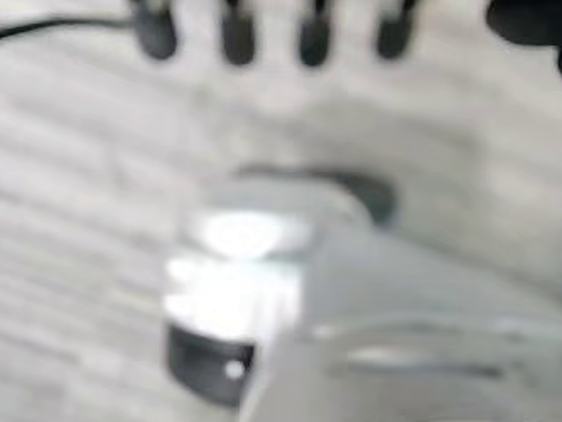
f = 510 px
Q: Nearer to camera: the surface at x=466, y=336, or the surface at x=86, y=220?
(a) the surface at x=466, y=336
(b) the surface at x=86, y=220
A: a
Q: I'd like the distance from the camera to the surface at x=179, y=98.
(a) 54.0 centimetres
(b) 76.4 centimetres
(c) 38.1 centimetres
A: a
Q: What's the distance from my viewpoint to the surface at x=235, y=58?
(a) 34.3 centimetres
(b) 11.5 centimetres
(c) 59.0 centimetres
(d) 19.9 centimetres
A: d
